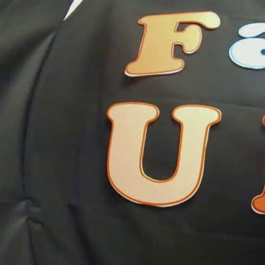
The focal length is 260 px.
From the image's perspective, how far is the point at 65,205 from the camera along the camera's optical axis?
2.419 feet

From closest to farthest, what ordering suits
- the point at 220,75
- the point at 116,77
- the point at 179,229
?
the point at 179,229
the point at 220,75
the point at 116,77

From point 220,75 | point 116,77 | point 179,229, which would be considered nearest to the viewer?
point 179,229

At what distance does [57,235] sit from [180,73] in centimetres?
63.5

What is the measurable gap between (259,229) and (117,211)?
383mm

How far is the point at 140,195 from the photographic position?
66.3 centimetres

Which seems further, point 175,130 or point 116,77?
point 116,77

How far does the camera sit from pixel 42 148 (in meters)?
0.75

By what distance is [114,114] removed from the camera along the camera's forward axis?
74.9 centimetres

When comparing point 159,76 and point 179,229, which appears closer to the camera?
point 179,229

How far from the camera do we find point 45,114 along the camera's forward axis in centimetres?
77.5

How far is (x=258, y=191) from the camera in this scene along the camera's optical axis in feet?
1.83

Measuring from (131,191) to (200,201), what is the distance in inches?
7.42

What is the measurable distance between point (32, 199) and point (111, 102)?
0.39m

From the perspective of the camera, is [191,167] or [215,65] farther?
[215,65]

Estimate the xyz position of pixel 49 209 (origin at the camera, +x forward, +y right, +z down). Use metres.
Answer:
(0.722, -0.268, 0.229)

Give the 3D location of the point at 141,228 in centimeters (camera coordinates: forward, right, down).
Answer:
(64.6, 1.2, 28.1)

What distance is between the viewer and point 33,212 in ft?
2.32

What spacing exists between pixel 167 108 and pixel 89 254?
20.80 inches

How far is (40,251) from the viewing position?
0.68 m

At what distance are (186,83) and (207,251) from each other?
51.6 centimetres

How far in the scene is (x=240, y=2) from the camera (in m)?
0.78

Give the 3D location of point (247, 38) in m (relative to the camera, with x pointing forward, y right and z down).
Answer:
(0.718, 0.318, -0.353)
